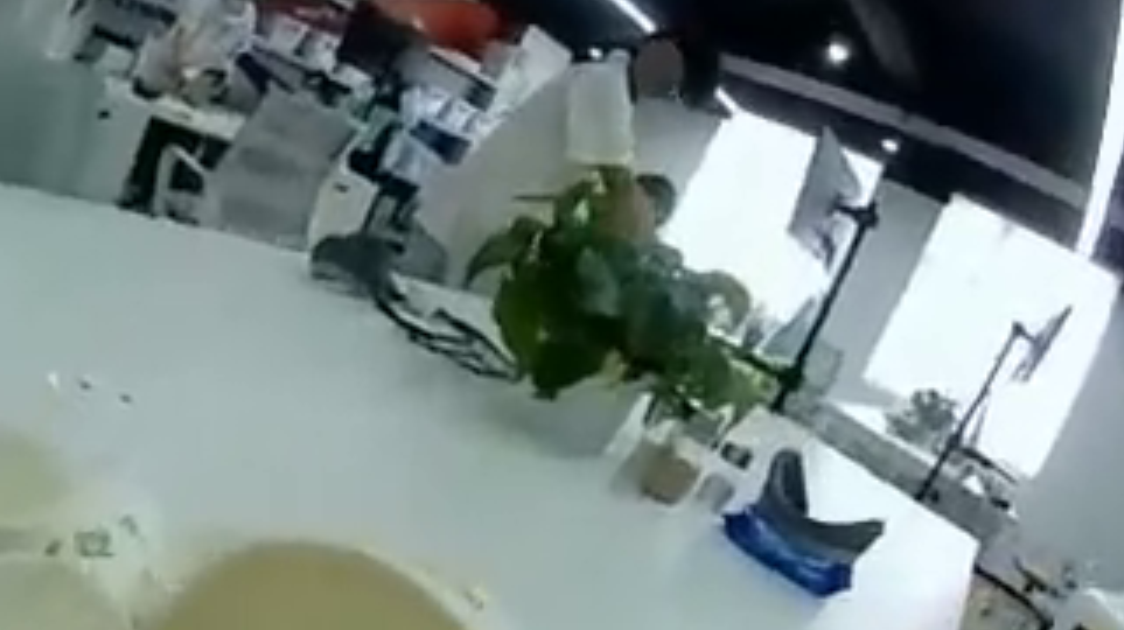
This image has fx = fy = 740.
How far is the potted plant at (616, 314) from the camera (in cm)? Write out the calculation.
True size: about 25.0 cm
Edges: (518, 364), (700, 273)
Size in the image = sqrt((700 - 518)^2 + (364 - 273)^2) = 203 px
Distance = focal length * true size / size in the image = 740 * 25.0 / 203 = 91.1 cm
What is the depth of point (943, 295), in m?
5.048
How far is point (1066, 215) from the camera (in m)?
4.392
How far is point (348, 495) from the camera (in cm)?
56.7
